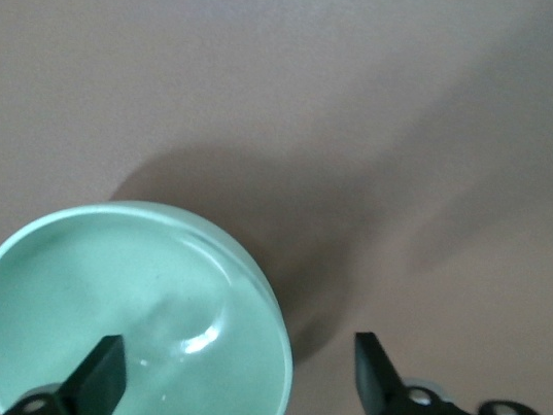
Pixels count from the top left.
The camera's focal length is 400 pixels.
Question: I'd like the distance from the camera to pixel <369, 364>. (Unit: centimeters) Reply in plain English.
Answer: The camera is separated from pixel <369, 364> by 13.1 cm.

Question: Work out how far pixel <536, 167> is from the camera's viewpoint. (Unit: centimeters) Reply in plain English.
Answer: The distance from the camera to pixel <536, 167> is 17.9 cm.

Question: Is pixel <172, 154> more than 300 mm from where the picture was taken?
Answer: Nope.

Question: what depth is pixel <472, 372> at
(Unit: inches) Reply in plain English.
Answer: The estimated depth of pixel <472, 372> from the camera is 8.3 in.

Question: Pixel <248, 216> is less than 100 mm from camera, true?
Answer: Nope.

